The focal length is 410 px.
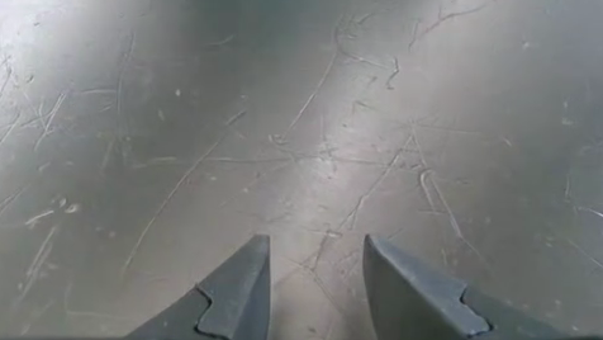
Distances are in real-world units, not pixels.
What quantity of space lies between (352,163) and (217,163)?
0.05m

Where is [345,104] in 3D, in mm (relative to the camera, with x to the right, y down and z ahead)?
(18, -28, 176)

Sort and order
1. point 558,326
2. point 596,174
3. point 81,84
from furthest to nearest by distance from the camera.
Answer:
point 81,84 → point 596,174 → point 558,326

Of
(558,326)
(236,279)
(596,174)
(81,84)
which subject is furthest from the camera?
(81,84)

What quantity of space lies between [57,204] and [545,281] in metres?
0.18

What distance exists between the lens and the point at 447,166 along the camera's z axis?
0.16 meters

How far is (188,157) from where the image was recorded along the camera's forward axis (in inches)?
6.40

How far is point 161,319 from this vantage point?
0.06m

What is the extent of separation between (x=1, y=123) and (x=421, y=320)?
18.7 centimetres

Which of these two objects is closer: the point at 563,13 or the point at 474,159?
the point at 474,159

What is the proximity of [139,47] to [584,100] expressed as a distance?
200 mm

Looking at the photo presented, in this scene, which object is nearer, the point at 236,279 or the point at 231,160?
the point at 236,279

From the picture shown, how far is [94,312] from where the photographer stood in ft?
0.43

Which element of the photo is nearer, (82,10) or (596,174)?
(596,174)

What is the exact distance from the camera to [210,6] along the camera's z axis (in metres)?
0.21

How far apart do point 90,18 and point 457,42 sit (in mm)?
182

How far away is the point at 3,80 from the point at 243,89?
114 mm

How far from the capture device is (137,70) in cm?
18.8

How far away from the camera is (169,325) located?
0.06 meters

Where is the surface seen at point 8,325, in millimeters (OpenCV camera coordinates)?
(-97, 51, 128)

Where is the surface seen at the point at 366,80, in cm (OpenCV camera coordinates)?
(2.8, -3.9, 18.3)

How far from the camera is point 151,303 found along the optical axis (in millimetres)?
133

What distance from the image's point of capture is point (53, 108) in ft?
0.58
